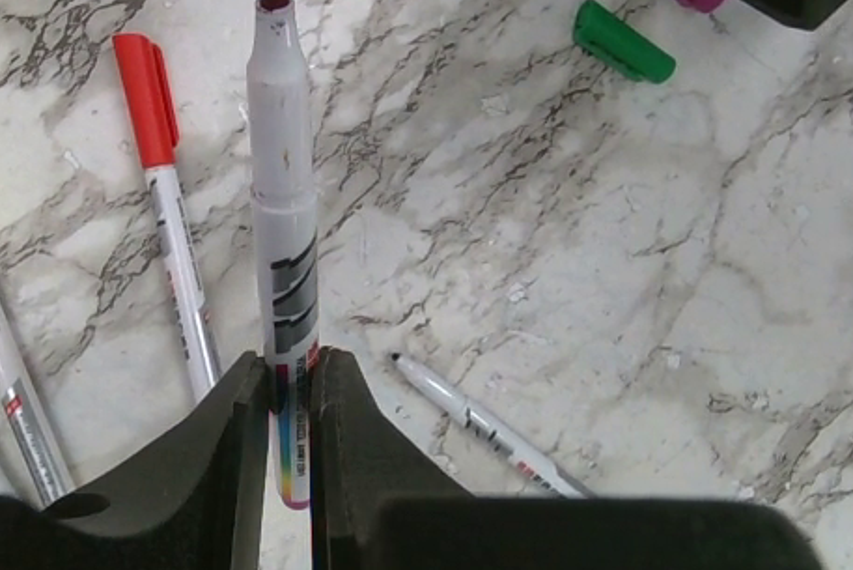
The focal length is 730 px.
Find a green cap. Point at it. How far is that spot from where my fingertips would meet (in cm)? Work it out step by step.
Where the fingertips would meet: pixel (292, 368), depth ≈ 14.9 cm
Green cap: pixel (622, 47), depth ≈ 26.2 cm
Ahead = object depth - fingertip depth = 26.2 - 14.9 = 11.3 cm
Right of the fingertips ≈ 11.3 cm
Down from the fingertips ≈ -10.1 cm
Total distance = sqrt(ahead^2 + right^2 + down^2) = sqrt(11.3^2 + 11.3^2 + (-10.1)^2) = 18.9 cm
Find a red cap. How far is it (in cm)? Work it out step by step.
Position in the image: (140, 60)
Edges: (134, 34), (162, 166)
Size in the image = sqrt((162 - 134)^2 + (166 - 34)^2) = 135 px
Physical size ≈ 4.1 cm
Depth = focal length * physical size / size in the image = 730 * 4.1 / 135 = 22.2 cm
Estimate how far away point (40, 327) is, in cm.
23.4
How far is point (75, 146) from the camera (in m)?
0.233
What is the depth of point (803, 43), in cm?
29.0
